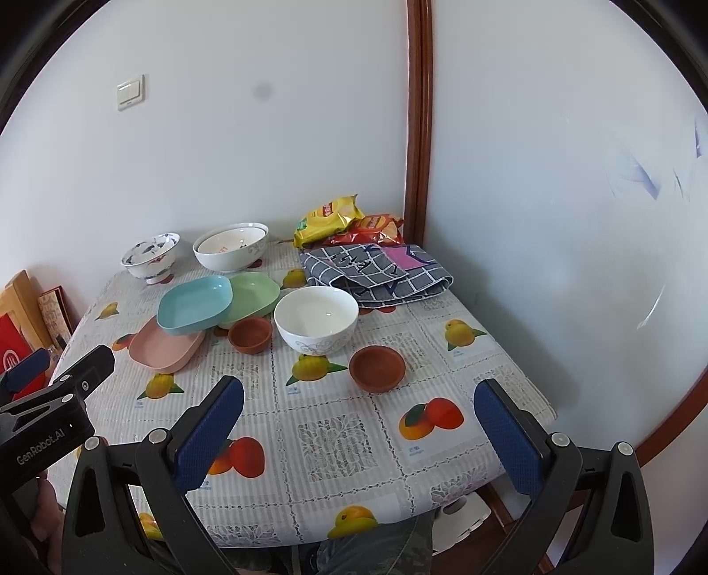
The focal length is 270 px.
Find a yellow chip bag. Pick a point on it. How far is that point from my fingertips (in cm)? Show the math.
Where the fingertips would meet: pixel (361, 377), depth ≈ 12.9 cm
Yellow chip bag: pixel (332, 218), depth ≈ 62.7 cm
Forward = object depth - fingertip depth = 62.7 - 12.9 = 49.8 cm
Right of the fingertips ≈ -6.4 cm
Down from the fingertips ≈ -23.4 cm
Distance = √(forward² + right² + down²) = √(49.8² + (-6.4)² + (-23.4)²) = 55.4 cm
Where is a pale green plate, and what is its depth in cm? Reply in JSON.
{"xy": [256, 294], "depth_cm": 51.5}
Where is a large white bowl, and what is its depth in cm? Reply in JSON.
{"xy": [144, 266], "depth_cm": 48.4}
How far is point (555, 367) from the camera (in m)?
0.42
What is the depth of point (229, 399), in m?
0.09
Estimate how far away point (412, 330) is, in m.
0.44
